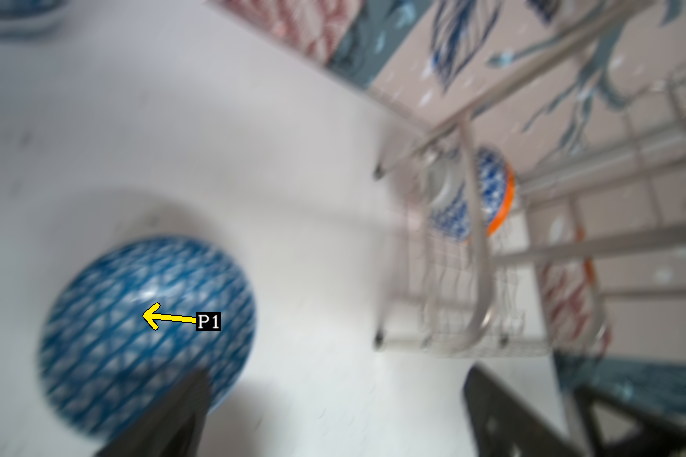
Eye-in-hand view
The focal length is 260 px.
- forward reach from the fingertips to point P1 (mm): 92
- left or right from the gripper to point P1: left
